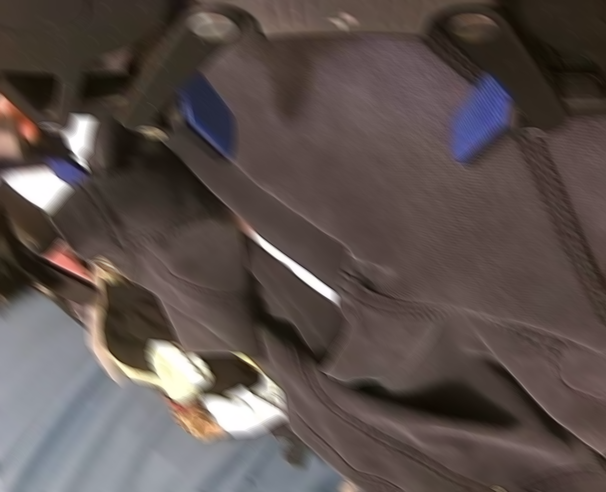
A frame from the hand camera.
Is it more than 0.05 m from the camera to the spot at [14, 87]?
yep
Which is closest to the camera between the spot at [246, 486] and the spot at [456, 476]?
the spot at [456, 476]
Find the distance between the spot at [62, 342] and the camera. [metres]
around 1.56 m
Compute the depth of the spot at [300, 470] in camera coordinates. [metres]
around 1.30 m
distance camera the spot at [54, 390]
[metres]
around 1.43 m
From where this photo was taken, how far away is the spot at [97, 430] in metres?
around 1.34 m
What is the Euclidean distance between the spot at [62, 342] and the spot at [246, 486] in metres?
around 0.91 m
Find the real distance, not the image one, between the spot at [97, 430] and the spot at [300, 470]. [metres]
around 0.72 m
